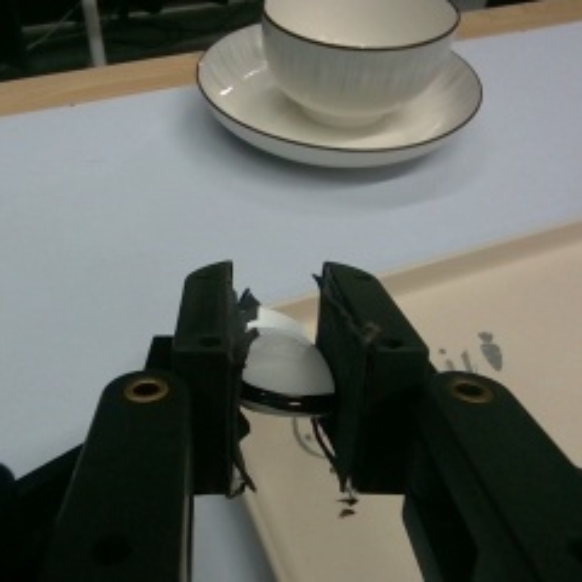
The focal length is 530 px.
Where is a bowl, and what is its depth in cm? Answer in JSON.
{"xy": [357, 54], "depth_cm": 27.1}
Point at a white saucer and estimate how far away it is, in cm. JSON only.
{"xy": [255, 110], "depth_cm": 35.5}
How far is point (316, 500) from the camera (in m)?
0.185
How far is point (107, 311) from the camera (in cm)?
24.8
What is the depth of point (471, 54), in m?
0.433
